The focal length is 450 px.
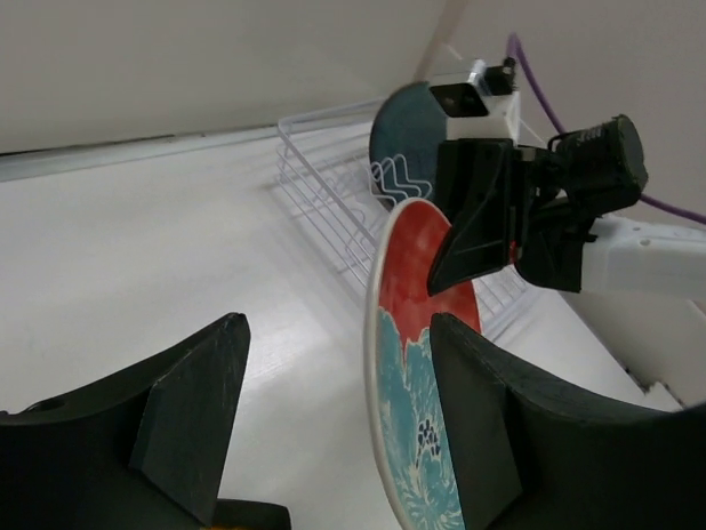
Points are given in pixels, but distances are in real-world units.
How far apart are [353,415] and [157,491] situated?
472mm

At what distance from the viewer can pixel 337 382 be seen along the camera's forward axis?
0.549 meters

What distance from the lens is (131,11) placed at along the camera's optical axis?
518 millimetres

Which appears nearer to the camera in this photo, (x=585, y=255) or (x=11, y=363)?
(x=585, y=255)

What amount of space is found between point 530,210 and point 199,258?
0.401 metres

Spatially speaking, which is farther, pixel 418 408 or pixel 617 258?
pixel 617 258

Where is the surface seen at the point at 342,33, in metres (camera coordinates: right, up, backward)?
(-0.018, 0.382, -0.739)

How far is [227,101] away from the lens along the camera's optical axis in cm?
70.6

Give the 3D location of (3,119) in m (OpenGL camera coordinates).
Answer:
(-0.411, 0.171, -0.525)

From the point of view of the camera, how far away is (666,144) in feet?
2.190

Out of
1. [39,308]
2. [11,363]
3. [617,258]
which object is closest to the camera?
[617,258]

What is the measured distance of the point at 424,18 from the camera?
835mm

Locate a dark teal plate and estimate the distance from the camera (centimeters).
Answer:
[400, 133], 69.5 centimeters

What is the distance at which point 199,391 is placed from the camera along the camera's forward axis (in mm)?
104

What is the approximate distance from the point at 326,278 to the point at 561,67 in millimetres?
534

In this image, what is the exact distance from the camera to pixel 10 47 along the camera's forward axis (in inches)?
18.62

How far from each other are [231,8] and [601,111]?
585 millimetres

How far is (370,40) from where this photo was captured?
2.603 feet
